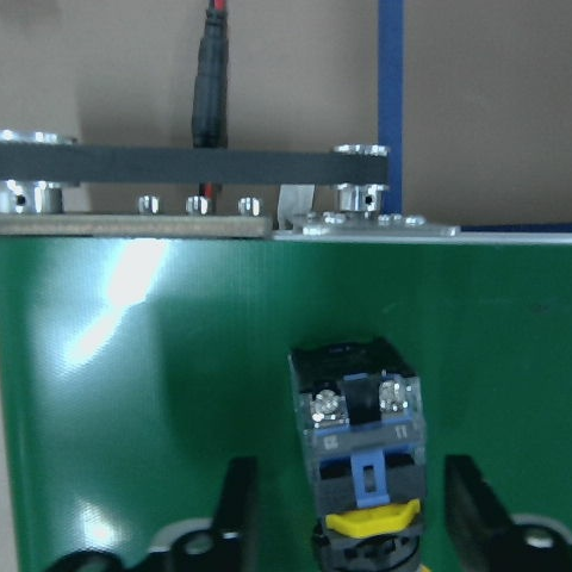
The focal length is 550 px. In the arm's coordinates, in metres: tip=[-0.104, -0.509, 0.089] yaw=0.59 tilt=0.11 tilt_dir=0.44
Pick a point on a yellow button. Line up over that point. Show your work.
Yellow button: at (389, 518)
Where the gripper would land: (348, 486)
Offset right in the image ≈ 0.007 m
Offset up in the image ≈ 0.001 m
Image right, in the arm's axes = (cos(yaw), sin(yaw)) = (cos(0.59), sin(0.59)) = (0.831, 0.556)
Image up, in the arm's axes = (-sin(yaw), cos(yaw)) = (-0.556, 0.831)
Move = offset right × image right + offset up × image up = 0.007 × (0.831, 0.556) + 0.001 × (-0.556, 0.831) = (0.005, 0.005) m
Target = tip + move = (-0.104, -0.509) + (0.005, 0.005) = (-0.099, -0.504) m
Distance to move = √(0.005² + 0.005²) = 0.007 m
Lined up to begin with (within 0.02 m)? 0.007 < 0.02, so yes
